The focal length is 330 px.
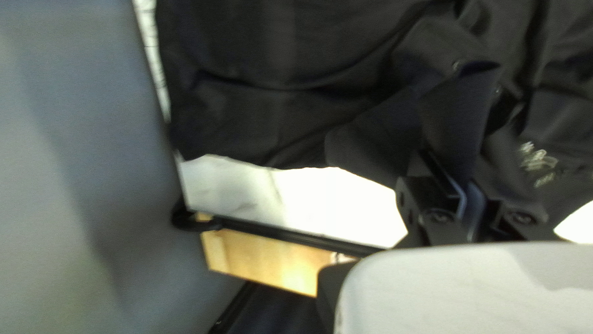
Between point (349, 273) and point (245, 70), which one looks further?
point (245, 70)

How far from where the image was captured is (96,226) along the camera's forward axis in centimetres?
52.1

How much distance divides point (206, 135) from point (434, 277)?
20.80 inches

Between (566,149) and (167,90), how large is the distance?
1.779 feet

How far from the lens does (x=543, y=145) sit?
1.194 ft

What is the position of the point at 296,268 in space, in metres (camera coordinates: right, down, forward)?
(-0.004, 0.176, 0.647)

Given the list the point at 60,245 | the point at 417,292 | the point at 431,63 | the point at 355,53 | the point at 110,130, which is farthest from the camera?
the point at 110,130

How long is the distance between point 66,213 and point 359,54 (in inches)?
17.82

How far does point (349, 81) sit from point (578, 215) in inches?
12.50

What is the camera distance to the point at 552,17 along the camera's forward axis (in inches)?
12.06

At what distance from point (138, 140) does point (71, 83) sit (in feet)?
0.443

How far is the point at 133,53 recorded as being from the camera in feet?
1.762

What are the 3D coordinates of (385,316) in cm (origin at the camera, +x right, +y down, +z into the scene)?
(1.8, 2.8, 6.9)

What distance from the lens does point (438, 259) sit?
0.261 ft

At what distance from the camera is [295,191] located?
554mm

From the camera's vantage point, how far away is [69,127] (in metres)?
0.466

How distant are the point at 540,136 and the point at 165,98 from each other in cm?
52.8

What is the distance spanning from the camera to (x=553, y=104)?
1.115 ft

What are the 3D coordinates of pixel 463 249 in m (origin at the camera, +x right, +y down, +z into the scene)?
(0.040, 0.018, 0.083)

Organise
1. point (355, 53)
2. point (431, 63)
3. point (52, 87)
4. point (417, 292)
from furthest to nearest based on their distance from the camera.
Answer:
point (52, 87) → point (355, 53) → point (431, 63) → point (417, 292)

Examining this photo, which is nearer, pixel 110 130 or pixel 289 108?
pixel 289 108

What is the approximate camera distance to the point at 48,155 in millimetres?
447

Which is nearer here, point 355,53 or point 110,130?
point 355,53
